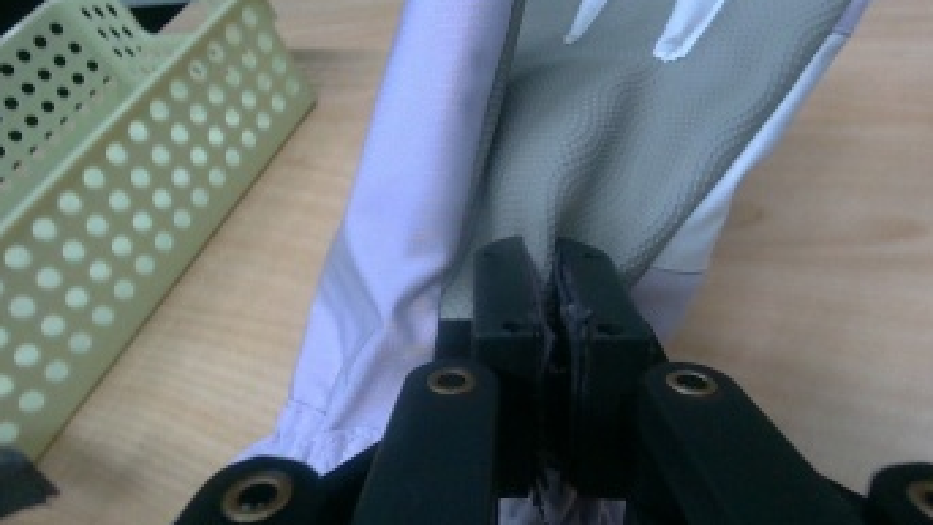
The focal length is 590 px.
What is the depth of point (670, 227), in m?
0.13
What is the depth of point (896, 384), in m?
0.18
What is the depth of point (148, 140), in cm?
27.7
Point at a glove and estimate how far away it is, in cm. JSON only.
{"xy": [586, 129], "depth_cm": 12.7}
